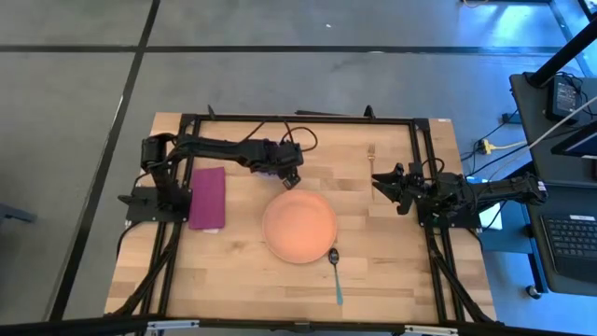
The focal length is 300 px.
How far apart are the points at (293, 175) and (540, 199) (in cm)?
72.1
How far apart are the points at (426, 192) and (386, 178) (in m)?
0.118
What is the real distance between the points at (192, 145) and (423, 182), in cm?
60.6
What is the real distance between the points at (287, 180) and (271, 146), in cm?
15.6
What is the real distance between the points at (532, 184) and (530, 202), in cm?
5.6
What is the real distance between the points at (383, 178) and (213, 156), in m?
0.500
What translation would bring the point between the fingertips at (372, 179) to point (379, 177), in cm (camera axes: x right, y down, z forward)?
2.4, -0.5, 1.6
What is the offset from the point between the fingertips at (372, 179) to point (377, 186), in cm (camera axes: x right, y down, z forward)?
0.8, 1.8, -2.1
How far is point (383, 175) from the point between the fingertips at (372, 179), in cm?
4.0
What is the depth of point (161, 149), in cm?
71.2
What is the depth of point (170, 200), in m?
0.909
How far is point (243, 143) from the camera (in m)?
0.778
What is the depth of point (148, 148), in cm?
69.7
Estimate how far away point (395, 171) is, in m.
0.895
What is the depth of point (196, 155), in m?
0.720
